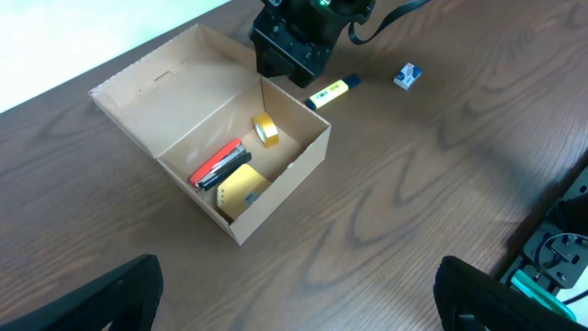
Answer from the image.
I need the distance from the fingertips to the yellow tape roll seen at (266, 129). Answer in a sentence.
The separation between the fingertips and the yellow tape roll seen at (266, 129) measures 38.7 cm.
is the unclosed cardboard box seen at (185, 100) left of the jaws
(Y/N)
Y
Could you estimate how far the unclosed cardboard box seen at (185, 100) is from the camera? Answer in a sentence.
The unclosed cardboard box seen at (185, 100) lies at roughly 43.3 cm from the camera.
